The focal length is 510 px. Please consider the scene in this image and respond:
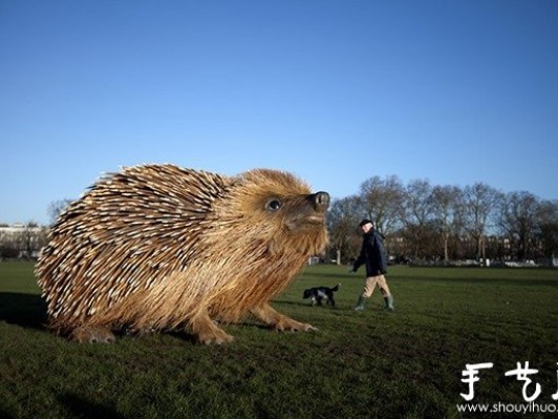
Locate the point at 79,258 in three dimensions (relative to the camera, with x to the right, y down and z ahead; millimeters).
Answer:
(-3127, 772, 8021)

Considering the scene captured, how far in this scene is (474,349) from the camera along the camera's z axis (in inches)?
297

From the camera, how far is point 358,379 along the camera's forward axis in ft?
18.8

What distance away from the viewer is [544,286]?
83.2 ft

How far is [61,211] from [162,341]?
2.96 meters

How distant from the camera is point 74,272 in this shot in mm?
7989

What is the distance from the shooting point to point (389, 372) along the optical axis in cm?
610

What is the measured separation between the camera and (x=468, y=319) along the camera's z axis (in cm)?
1104

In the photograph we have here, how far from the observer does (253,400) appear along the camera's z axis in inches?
194

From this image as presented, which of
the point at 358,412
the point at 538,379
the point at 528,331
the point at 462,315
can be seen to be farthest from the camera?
the point at 462,315

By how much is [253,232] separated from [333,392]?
3.15m

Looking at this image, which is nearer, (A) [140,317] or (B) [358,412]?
(B) [358,412]

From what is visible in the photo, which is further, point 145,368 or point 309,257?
point 309,257

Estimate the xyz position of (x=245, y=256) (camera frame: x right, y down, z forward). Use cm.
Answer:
(-50, 71, 774)

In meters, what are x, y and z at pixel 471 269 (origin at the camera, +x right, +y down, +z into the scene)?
(25.69, 7.99, 68.21)

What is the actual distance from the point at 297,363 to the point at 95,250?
11.9 ft

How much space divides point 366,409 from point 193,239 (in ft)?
12.8

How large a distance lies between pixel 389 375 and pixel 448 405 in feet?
4.00

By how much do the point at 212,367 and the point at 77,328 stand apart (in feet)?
9.87

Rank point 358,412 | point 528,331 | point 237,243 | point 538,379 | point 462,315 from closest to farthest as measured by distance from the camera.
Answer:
point 358,412
point 538,379
point 237,243
point 528,331
point 462,315

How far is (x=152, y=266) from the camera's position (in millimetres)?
7621

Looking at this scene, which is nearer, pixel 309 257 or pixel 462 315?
pixel 309 257

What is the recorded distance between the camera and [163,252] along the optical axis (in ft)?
25.1
